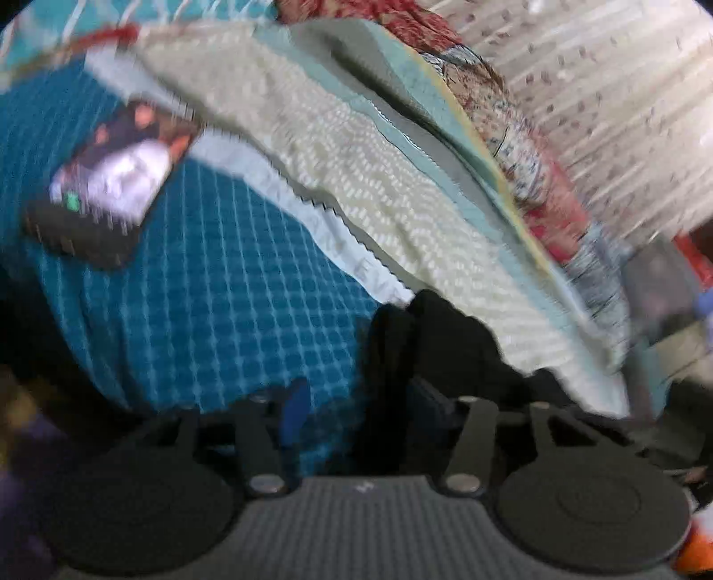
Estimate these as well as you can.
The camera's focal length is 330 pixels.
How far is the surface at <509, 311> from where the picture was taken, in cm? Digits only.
44.1
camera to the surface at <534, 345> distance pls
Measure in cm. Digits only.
45.7
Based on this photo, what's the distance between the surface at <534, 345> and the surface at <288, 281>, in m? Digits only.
0.412
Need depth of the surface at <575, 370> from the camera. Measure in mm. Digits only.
537
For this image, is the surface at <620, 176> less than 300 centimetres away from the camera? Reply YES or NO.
YES
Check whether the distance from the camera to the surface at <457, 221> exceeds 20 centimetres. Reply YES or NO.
YES
